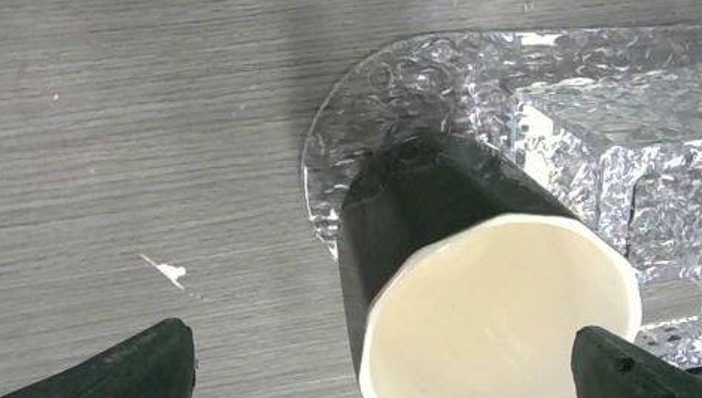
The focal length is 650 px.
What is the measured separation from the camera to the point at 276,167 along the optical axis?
27.2 centimetres

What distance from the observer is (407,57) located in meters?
0.26

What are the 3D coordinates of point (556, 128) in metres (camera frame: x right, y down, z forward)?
(0.073, -0.025, 0.227)

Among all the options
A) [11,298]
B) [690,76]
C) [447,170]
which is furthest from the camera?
[11,298]

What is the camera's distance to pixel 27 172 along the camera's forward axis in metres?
0.26

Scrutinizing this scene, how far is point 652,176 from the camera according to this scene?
199mm

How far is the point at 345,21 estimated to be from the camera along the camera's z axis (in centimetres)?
25.4

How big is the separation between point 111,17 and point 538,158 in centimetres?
16.6

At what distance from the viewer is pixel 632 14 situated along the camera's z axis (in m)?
0.27

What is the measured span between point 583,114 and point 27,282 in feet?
0.77

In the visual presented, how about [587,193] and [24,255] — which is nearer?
[587,193]

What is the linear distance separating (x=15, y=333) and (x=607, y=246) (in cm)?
24.9

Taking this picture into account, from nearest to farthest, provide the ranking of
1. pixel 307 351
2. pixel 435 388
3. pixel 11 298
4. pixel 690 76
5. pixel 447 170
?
pixel 435 388
pixel 447 170
pixel 690 76
pixel 11 298
pixel 307 351

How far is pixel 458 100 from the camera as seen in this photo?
270 mm

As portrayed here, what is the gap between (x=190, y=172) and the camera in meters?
0.27

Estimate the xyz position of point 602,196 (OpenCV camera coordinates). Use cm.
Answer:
(8.0, -0.1, 19.9)

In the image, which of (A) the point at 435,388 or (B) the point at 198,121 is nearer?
(A) the point at 435,388

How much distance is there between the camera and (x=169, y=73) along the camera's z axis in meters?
0.25

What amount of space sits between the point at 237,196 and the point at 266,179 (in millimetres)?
14

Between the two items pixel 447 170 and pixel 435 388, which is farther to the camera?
pixel 447 170

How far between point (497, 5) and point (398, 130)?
0.06 meters

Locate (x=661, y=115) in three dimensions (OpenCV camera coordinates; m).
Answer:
(0.106, -0.028, 0.216)

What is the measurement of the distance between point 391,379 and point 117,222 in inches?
5.80
